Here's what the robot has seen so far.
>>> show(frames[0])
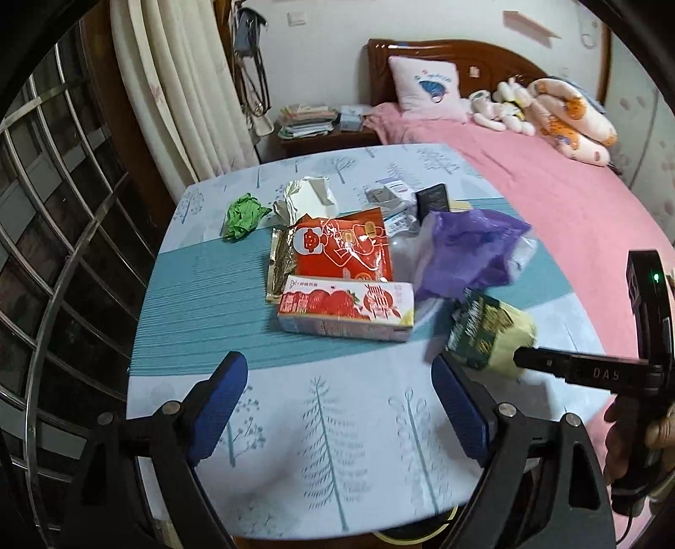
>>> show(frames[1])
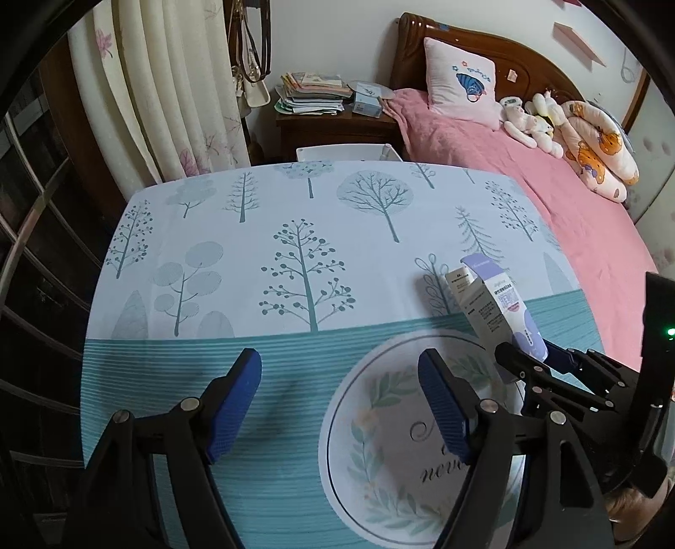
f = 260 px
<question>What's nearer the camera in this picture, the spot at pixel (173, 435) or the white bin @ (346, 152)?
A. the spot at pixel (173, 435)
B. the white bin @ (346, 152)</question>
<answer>A.</answer>
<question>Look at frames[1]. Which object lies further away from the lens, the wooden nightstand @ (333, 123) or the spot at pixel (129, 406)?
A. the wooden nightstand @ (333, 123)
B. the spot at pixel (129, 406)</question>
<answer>A.</answer>
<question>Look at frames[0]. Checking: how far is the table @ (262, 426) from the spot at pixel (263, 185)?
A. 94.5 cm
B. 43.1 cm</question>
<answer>B.</answer>
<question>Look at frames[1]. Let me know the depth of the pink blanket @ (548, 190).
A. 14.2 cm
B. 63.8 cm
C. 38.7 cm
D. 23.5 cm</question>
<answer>B.</answer>
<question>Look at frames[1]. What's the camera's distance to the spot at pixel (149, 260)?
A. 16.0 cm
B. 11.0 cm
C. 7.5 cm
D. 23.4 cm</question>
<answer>D.</answer>
